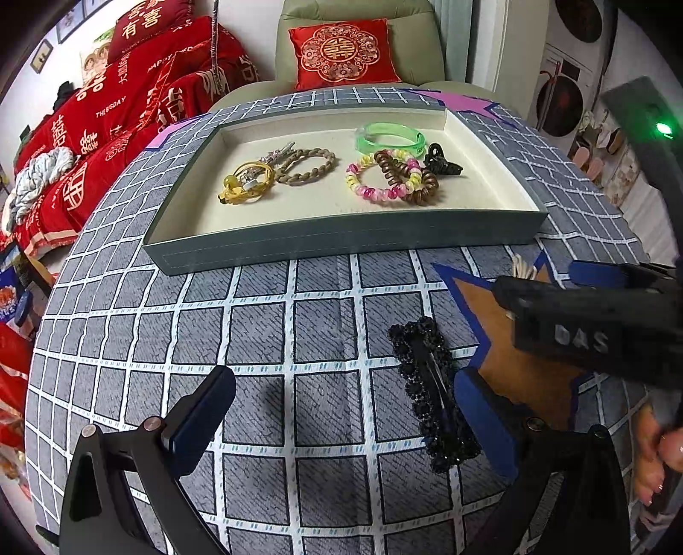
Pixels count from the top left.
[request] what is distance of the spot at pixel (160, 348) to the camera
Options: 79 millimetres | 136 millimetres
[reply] 136 millimetres
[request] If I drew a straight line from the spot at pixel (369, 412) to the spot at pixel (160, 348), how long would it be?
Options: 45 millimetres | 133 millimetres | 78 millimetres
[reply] 133 millimetres
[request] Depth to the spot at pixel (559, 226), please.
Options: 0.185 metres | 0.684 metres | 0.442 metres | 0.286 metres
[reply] 0.185 metres
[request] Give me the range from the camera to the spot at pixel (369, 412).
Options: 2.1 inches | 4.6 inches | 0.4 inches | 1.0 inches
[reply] 4.6 inches
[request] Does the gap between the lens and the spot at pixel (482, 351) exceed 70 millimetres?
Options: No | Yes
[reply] Yes
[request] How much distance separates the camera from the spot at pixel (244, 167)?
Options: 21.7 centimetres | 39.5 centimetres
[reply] 21.7 centimetres
